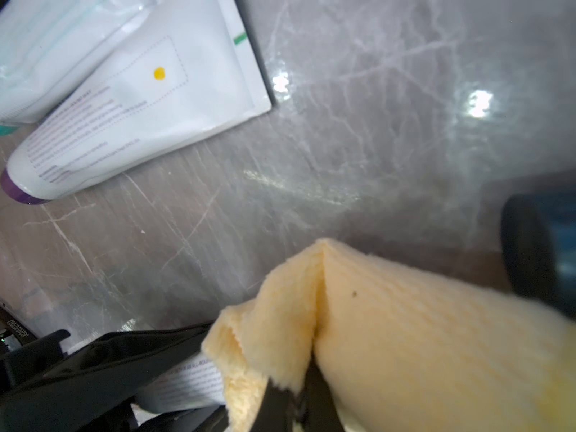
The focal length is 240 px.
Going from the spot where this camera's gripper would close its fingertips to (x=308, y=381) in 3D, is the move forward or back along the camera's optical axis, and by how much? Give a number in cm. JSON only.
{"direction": "back", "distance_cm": 2.4}

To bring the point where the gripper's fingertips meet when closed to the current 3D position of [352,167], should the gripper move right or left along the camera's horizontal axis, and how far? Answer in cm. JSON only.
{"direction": "right", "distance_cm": 1.8}

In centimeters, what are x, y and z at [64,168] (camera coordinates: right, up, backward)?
(-11.0, 2.2, -12.4)

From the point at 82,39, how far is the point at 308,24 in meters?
0.102

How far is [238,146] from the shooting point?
10.2cm

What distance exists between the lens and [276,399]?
2.61 inches

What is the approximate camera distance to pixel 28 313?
0.303 metres

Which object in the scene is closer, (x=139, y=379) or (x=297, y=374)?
(x=297, y=374)

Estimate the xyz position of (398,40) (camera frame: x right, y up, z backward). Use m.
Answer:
(0.032, 0.047, -0.067)

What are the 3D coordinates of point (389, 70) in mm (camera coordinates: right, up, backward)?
(30, 40, -70)

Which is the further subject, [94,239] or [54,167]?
[94,239]

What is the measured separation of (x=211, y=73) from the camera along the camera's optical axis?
0.091 m

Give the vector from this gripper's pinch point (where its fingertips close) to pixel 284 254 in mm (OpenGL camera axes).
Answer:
(-6, 34, -10)

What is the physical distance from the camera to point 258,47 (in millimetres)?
87

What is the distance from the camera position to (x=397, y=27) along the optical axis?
2.60 inches

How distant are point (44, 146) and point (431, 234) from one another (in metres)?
0.174

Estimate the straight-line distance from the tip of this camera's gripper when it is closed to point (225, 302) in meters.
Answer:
0.054

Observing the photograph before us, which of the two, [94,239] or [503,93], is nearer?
[503,93]

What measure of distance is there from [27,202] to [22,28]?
0.087 m

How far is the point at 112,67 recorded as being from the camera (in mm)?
102

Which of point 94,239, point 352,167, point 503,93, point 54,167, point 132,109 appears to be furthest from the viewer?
point 94,239

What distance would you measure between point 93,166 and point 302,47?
0.112 m

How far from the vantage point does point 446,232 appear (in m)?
0.074

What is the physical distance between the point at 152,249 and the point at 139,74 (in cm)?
9.1

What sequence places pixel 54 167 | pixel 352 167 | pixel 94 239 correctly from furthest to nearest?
1. pixel 94 239
2. pixel 54 167
3. pixel 352 167

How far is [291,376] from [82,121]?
0.423 feet

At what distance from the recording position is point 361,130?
3.07 inches
